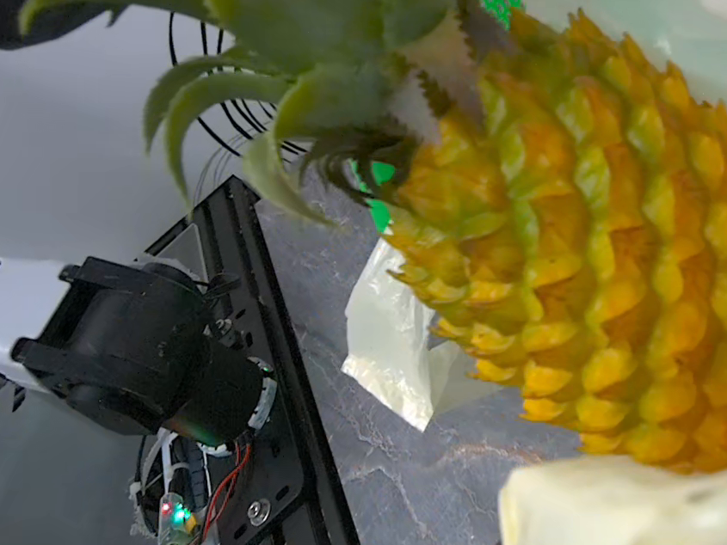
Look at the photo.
> Can you see whether the yellow pineapple at 613,271 or the point at 241,407 is farther from the camera?
The point at 241,407.
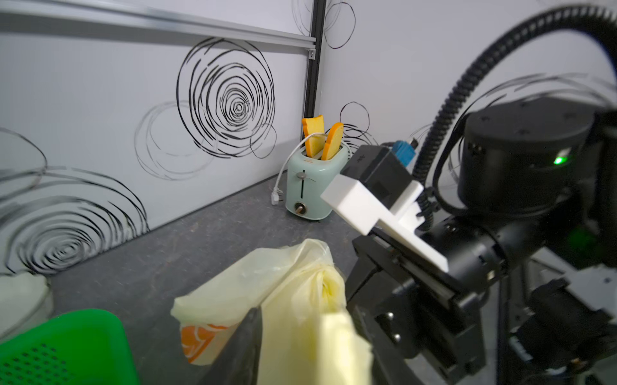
> Can you see whether the point at 75,227 or the point at 453,45 is farther from the camera?
The point at 453,45.
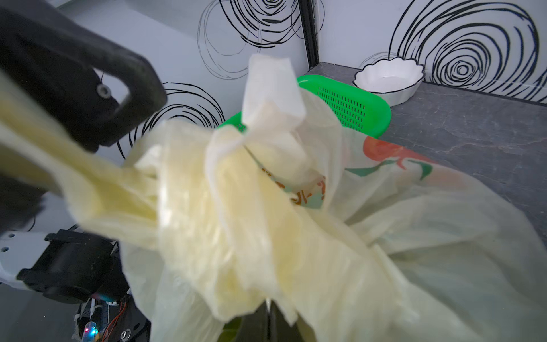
> Can you see whether the point at 76,268 or the point at 89,322 is farther from the camera?
The point at 89,322.
